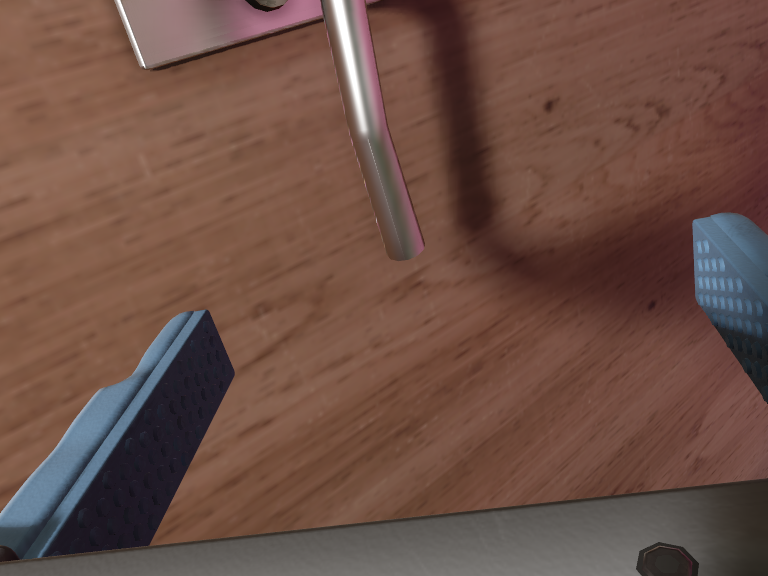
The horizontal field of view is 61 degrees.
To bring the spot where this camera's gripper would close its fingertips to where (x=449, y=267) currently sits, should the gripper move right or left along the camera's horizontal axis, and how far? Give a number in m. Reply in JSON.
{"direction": "right", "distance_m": 0.024}

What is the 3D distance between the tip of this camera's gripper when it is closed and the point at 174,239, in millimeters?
156

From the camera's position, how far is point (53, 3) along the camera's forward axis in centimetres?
22.5

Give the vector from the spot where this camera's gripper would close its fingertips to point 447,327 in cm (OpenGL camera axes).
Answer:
(2.4, -1.9, -22.6)

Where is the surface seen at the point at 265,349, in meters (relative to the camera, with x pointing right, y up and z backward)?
(-0.056, -0.029, -0.307)

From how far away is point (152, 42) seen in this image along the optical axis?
0.243 m

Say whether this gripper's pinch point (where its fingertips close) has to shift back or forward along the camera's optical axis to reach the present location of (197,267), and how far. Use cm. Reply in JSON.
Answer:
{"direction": "forward", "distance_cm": 12.6}

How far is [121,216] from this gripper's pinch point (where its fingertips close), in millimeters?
158

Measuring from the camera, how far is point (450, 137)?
348 millimetres

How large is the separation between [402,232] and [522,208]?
0.154m

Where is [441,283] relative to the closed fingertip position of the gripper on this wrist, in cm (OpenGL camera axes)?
(1.9, 0.6, -21.6)

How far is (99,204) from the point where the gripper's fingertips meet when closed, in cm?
16.0

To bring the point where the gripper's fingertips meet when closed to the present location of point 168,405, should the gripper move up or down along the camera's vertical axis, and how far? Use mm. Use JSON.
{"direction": "down", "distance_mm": 20}

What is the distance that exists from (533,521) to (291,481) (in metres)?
0.290

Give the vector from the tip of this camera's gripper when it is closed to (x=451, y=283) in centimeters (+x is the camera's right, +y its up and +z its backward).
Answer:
(2.5, 0.6, -22.0)

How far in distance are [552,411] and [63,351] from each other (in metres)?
0.328

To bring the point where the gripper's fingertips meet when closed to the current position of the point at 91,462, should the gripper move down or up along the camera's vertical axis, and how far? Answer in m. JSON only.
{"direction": "down", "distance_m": 0.026}

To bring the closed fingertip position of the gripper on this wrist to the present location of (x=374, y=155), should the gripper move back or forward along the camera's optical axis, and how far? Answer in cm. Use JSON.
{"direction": "forward", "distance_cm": 9.2}

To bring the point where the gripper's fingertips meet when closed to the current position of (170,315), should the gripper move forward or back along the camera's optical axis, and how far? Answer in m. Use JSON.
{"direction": "forward", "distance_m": 0.123}

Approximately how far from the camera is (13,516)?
4.05 inches
